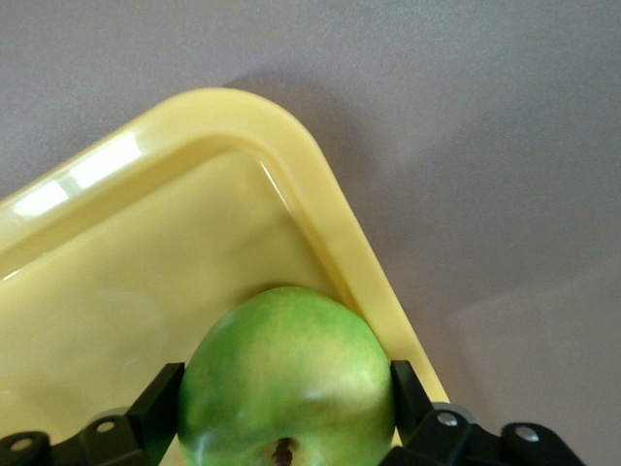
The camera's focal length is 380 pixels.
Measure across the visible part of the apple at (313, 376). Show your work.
Physical size: about 7.3 cm
Endpoints: (183, 376), (390, 376)
Size in the image = 390 - 183 = 207 px
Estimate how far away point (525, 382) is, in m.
0.20
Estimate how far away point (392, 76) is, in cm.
14.1
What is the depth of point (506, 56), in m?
0.14
